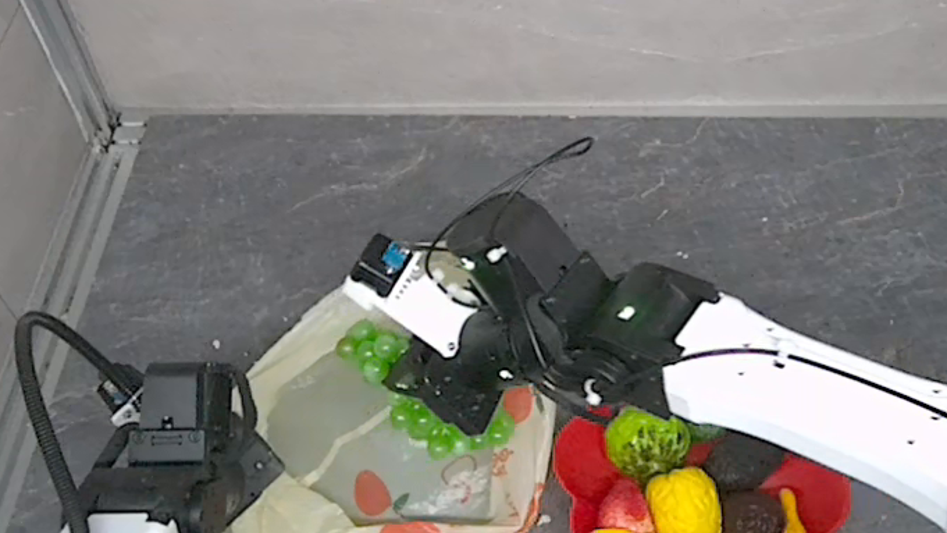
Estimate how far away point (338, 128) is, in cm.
122.3
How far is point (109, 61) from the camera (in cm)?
122.4
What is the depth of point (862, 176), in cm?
117.9
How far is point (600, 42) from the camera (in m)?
1.190
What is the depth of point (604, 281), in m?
0.647
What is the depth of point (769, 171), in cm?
117.9
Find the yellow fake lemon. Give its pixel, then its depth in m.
(684, 505), 0.858 m
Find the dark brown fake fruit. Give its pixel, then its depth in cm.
(751, 521), 85.2 cm
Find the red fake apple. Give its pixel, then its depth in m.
(623, 507), 0.863 m
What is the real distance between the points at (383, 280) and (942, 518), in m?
0.369
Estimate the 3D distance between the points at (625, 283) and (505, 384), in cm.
12.5
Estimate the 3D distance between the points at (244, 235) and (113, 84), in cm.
29.3
